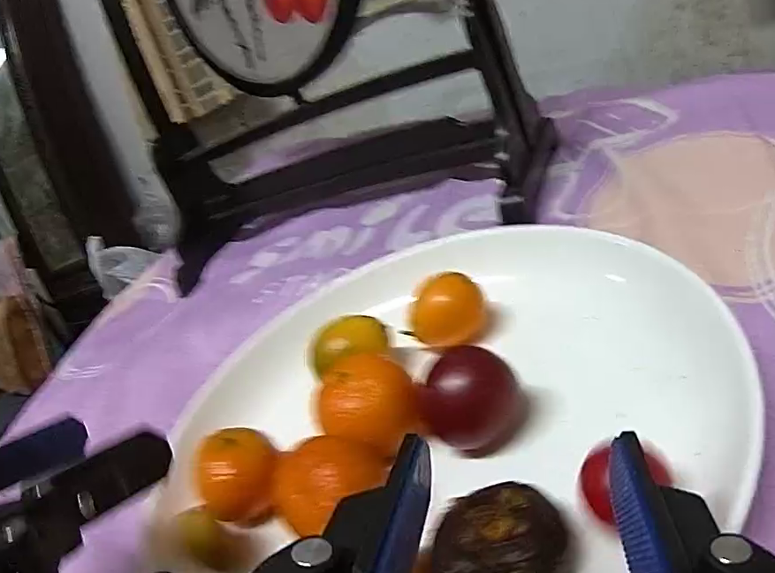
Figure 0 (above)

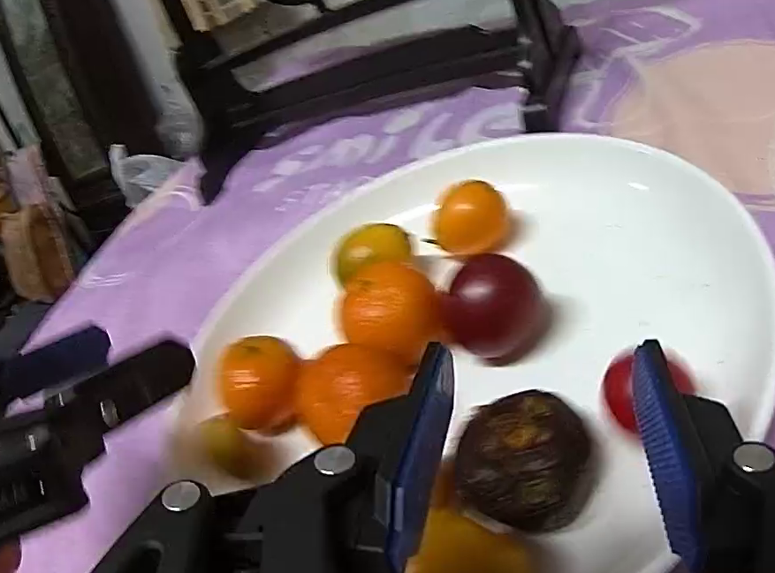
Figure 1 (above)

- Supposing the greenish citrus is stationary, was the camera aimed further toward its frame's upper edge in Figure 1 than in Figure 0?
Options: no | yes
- no
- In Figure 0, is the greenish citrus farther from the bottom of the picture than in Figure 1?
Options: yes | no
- no
